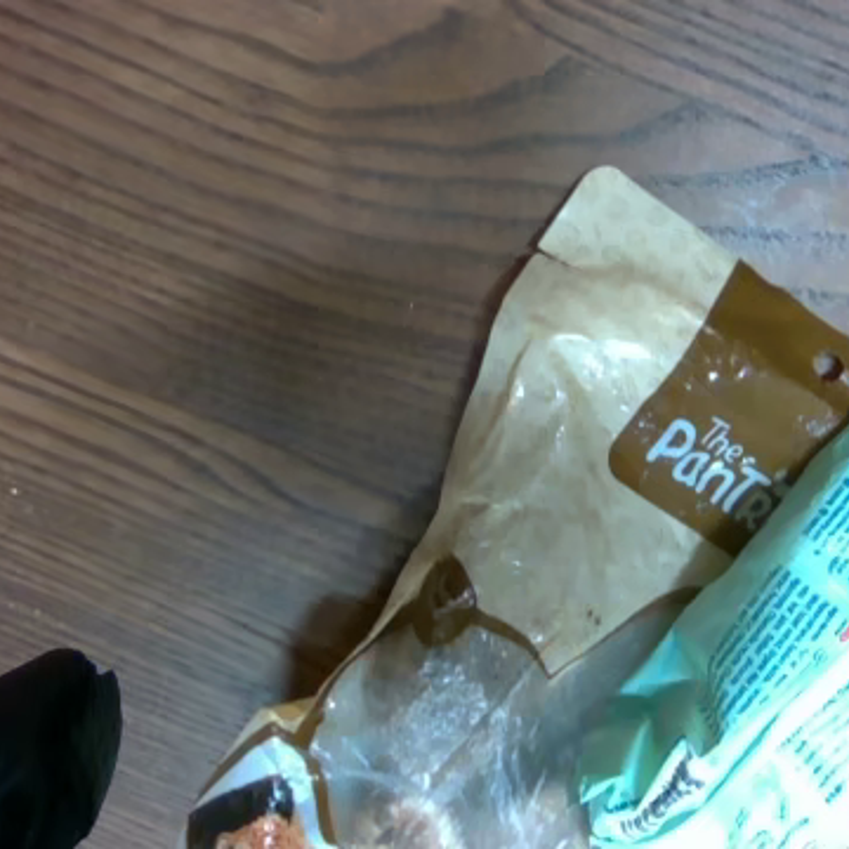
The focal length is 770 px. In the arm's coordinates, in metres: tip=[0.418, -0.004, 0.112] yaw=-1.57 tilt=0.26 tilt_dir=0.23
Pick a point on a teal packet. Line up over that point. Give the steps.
Teal packet: pixel (729, 758)
Spot straight below the gripper: (490, 491)
Gap right in the image ≈ 0.056 m
Gap up in the image ≈ -0.055 m
Image right, in the arm's axes = (cos(yaw), sin(yaw)) = (cos(-1.57), sin(-1.57)) = (0.001, -1.000)
Image up, in the arm's axes = (-sin(yaw), cos(yaw)) = (1.000, 0.001)
Move = gap right × image right + gap up × image up = 0.056 × (0.001, -1.000) + (-0.055) × (1.000, 0.001) = (-0.055, -0.056) m
New position = tip + move = (0.418, -0.004) + (-0.055, -0.056) = (0.363, -0.060) m
Length of the move = √((-0.055)² + (-0.056)²) = 0.078 m
Lined up before moving (within 0.02 m)? 0.078 ≥ 0.02, so no
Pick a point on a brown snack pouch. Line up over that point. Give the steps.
Brown snack pouch: pixel (670, 385)
Spot straight below the gripper: (490, 491)
Gap right in the image ≈ 0.043 m
Gap up in the image ≈ 0.025 m
Image right, in the arm's axes = (cos(yaw), sin(yaw)) = (cos(-1.57), sin(-1.57)) = (0.001, -1.000)
Image up, in the arm's axes = (-sin(yaw), cos(yaw)) = (1.000, 0.001)
Move = gap right × image right + gap up × image up = 0.043 × (0.001, -1.000) + 0.025 × (1.000, 0.001) = (0.025, -0.043) m
New position = tip + move = (0.418, -0.004) + (0.025, -0.043) = (0.443, -0.047) m
Length of the move = √(0.025² + (-0.043)²) = 0.050 m
Lined up before moving (within 0.02 m)? 0.050 ≥ 0.02, so no
